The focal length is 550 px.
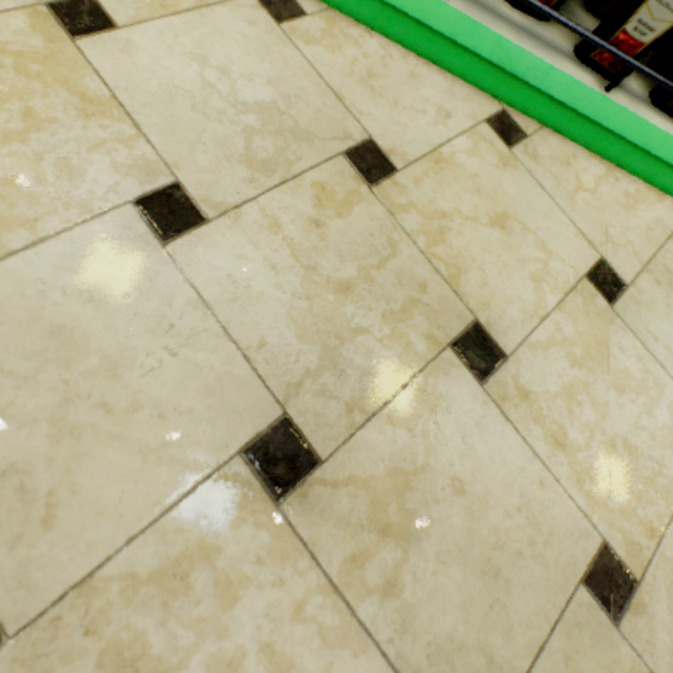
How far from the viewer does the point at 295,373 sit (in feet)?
3.01

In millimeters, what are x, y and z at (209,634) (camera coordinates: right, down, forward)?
(-164, 374, 763)

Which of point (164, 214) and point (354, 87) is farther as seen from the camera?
point (354, 87)

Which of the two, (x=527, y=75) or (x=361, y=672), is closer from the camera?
(x=361, y=672)

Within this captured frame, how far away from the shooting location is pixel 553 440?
1084 millimetres

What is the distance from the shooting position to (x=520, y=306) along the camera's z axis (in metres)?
1.16

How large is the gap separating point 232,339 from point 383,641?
1.59ft

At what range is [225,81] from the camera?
1.04 metres

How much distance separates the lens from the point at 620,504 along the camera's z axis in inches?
43.3

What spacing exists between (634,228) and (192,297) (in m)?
1.14

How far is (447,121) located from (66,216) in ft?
2.86

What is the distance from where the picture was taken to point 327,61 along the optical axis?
117 cm

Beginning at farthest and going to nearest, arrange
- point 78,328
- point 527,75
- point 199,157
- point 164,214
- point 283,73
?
point 527,75 > point 283,73 > point 199,157 > point 164,214 > point 78,328

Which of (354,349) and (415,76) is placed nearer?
(354,349)

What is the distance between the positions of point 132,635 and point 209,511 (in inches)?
6.4

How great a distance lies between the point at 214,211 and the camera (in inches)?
37.3

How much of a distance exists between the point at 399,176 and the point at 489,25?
45 centimetres

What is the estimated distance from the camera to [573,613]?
3.24 ft

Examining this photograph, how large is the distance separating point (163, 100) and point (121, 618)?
0.82 metres

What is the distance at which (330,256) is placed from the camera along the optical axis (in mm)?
1014

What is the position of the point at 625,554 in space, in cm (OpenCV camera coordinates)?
(51, 38, 107)

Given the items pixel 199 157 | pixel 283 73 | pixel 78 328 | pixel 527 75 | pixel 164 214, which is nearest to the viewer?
pixel 78 328

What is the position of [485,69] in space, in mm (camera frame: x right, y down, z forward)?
(368, -660, 1295)
